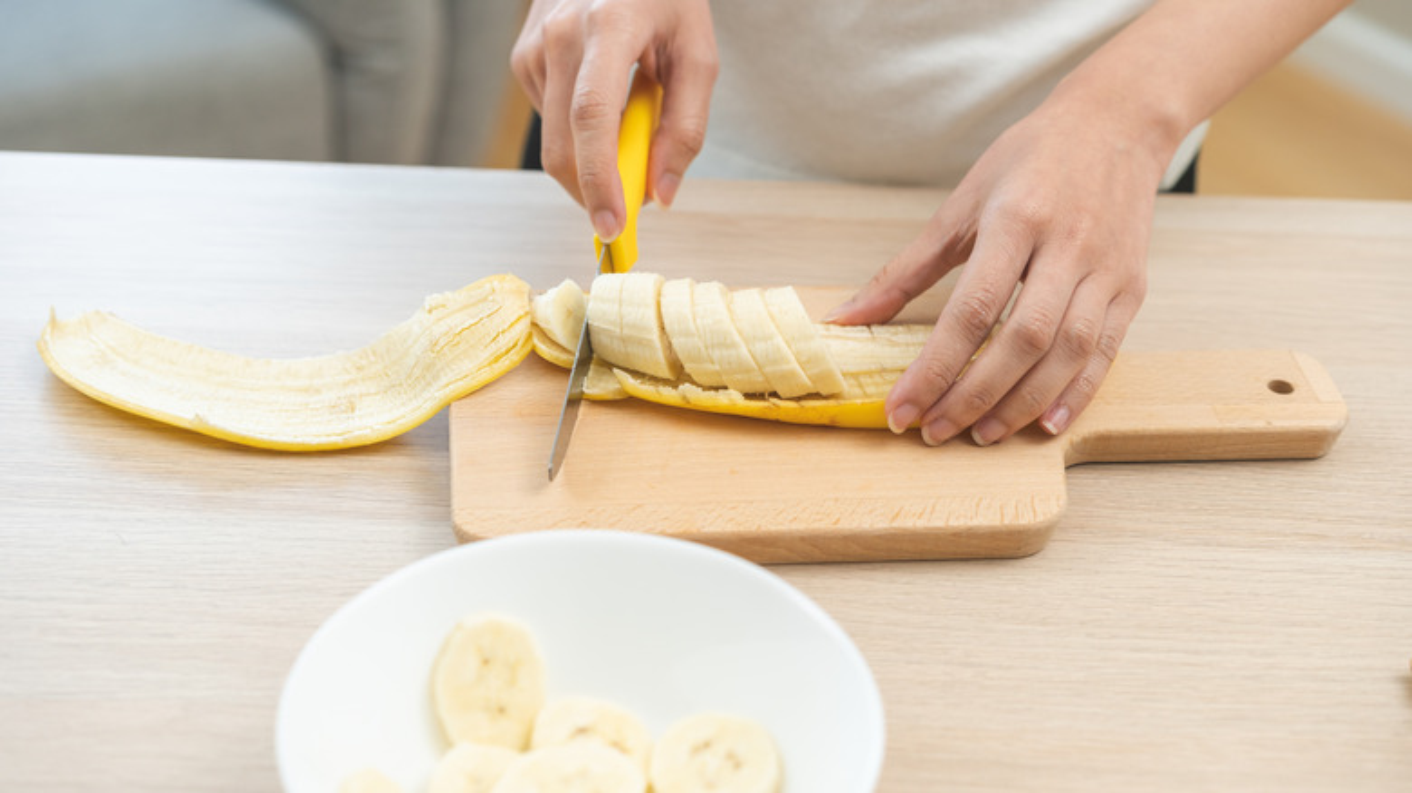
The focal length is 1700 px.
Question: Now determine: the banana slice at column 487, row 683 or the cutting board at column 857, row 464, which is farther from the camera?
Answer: The cutting board

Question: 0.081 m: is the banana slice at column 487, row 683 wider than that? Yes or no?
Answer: No

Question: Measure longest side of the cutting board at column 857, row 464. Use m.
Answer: ~0.349 m

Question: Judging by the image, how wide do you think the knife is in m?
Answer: ~0.017 m

